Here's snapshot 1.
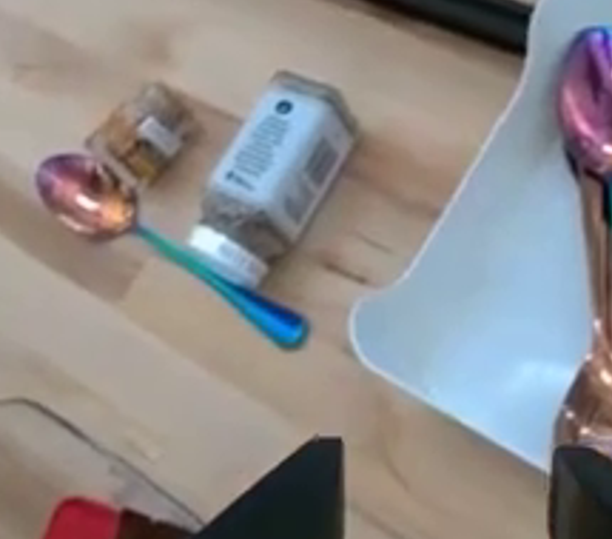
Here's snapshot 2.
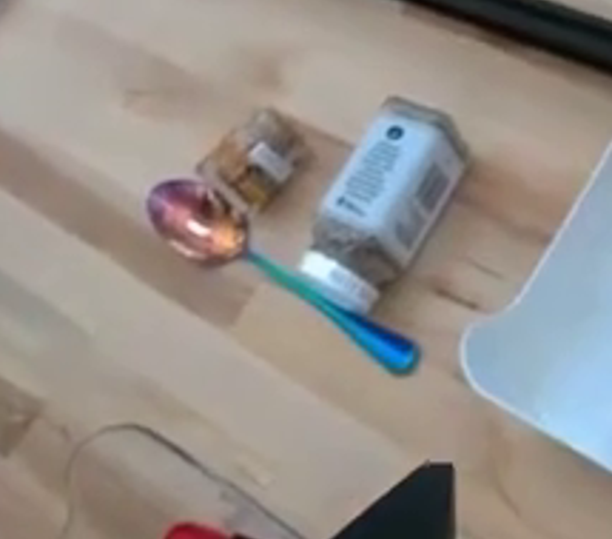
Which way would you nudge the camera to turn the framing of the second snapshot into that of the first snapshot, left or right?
Right

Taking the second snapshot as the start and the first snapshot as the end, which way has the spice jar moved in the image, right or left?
Left

